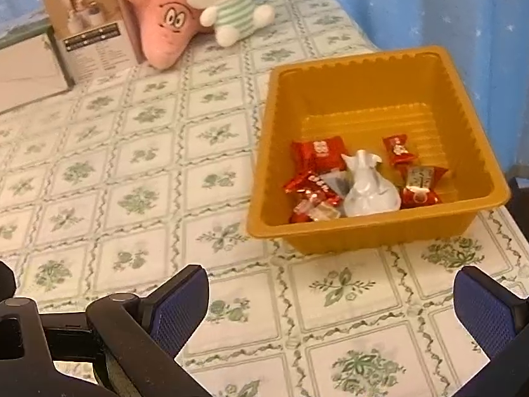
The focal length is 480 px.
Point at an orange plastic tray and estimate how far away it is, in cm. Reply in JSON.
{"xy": [369, 97], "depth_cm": 57.8}
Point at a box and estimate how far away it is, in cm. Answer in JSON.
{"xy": [95, 25], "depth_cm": 72.9}
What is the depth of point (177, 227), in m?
0.477
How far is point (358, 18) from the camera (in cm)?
105.4
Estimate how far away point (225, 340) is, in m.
0.369
